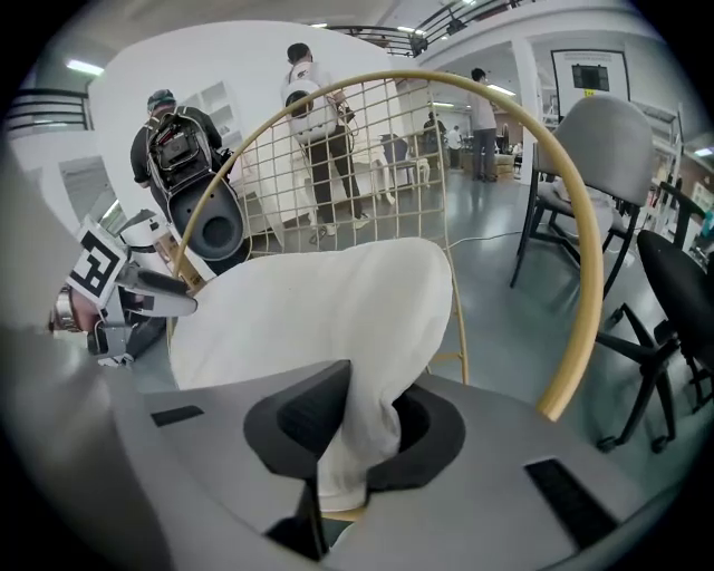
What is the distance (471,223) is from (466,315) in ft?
3.034

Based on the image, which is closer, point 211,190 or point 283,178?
point 211,190

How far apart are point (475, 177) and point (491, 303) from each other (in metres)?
2.808

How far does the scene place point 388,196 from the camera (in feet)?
5.891

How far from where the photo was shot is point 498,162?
80.88 inches

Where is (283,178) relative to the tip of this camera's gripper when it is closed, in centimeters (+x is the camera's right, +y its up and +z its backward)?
(-85.4, 123.6, -156.8)

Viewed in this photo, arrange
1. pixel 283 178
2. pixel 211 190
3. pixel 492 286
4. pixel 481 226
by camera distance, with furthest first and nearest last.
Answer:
pixel 283 178, pixel 481 226, pixel 492 286, pixel 211 190

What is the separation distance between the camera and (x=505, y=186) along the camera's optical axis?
1.797 m

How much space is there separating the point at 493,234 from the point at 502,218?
380 mm

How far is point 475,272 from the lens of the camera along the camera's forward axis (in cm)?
79.5

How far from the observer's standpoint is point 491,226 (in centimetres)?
108.3

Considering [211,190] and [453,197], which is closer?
[211,190]

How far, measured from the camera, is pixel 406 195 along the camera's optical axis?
6.672 feet

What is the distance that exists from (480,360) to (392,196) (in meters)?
1.957

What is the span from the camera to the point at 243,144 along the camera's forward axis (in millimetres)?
256

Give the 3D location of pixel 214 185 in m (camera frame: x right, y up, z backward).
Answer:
(-0.314, 0.210, -0.272)

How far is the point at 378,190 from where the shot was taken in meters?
2.099

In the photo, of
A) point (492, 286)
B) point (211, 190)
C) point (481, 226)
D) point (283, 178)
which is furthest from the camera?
point (283, 178)

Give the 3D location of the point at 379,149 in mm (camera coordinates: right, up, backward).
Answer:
(214, 1359, -1477)

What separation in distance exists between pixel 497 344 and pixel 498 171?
3.337 meters

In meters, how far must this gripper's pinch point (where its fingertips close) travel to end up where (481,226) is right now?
1.468

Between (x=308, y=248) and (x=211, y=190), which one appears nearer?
(x=211, y=190)

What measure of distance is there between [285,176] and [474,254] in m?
2.008

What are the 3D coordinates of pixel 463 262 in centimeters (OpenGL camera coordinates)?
(59.4, 11.0, -87.1)

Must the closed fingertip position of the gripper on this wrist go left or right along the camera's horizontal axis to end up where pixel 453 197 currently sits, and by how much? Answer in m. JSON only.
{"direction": "right", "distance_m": 1.111}

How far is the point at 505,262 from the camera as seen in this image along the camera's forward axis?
79.2 cm
